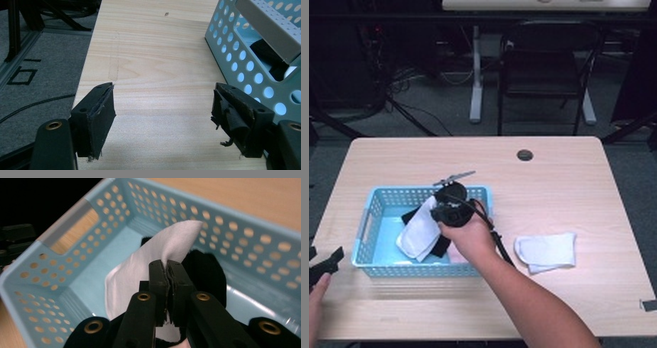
Distance of the spot at pixel (128, 235) from the lens? Use a full sentence. The distance from the camera to the spot at pixel (128, 235) is 26.6 cm.
What's the distance from my viewpoint to the spot at pixel (76, 311)? Use a full sentence. Judging by eye, the spot at pixel (76, 311) is 22.5 cm from the camera.
Distance of the spot at pixel (208, 195) from the lens? Use a full sentence. From where the picture was taken, the spot at pixel (208, 195) is about 27.1 cm away.
Estimate depth: the spot at pixel (277, 318). Use a full sentence. From the lens, the spot at pixel (277, 318) is about 16.8 cm away.
How far into the scene is the spot at pixel (161, 318), counting from the camera? Use a full sentence. The scene depth at the spot at pixel (161, 318) is 8.1 cm.
